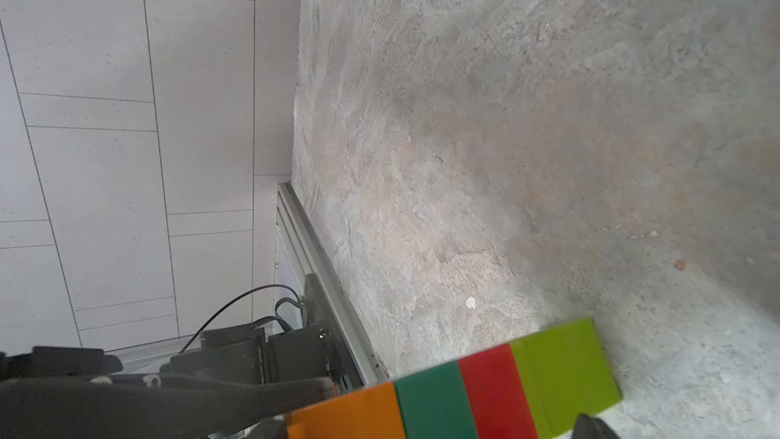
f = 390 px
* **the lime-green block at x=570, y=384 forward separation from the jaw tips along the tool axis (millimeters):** 35
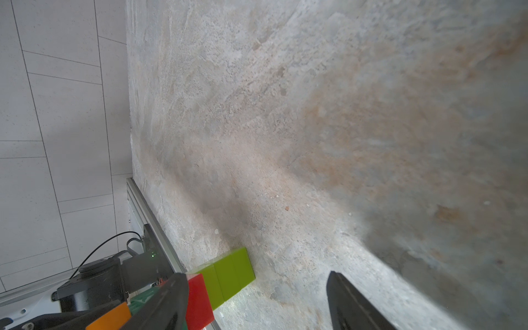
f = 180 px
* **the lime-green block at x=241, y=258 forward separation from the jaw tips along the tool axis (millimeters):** 70
